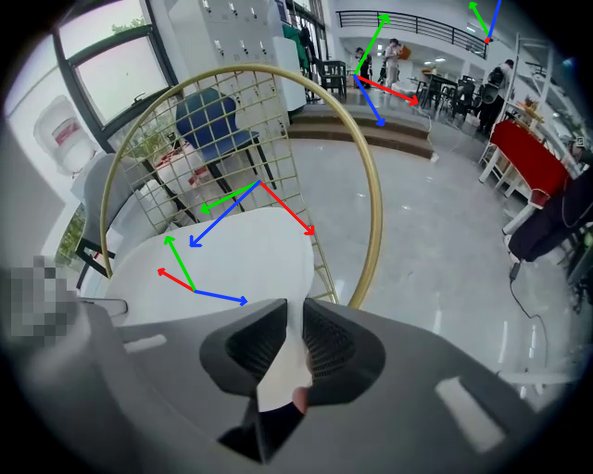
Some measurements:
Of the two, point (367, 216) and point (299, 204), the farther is point (299, 204).
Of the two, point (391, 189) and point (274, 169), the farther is point (274, 169).
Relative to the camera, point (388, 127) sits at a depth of 1198 mm.
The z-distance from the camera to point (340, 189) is 916 mm.
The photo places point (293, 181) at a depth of 1048 mm.
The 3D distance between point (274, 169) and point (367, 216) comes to 905 mm.
